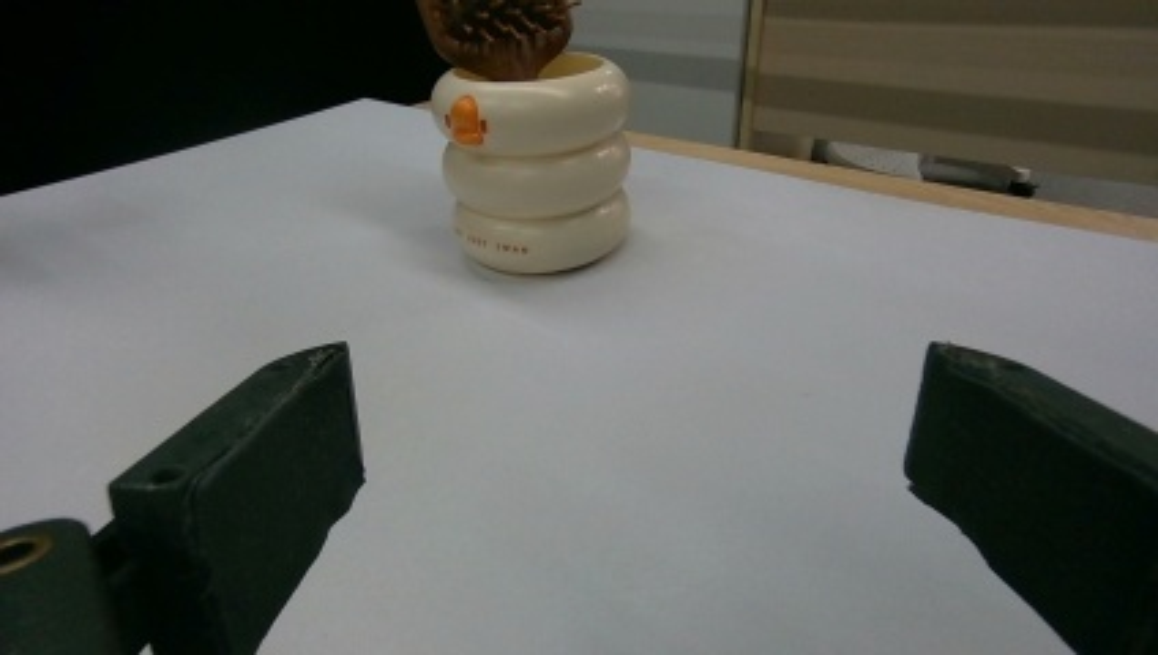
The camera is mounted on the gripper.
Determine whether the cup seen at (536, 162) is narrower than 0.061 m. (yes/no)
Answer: No
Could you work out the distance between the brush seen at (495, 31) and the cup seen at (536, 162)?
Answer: Approx. 0.071 m
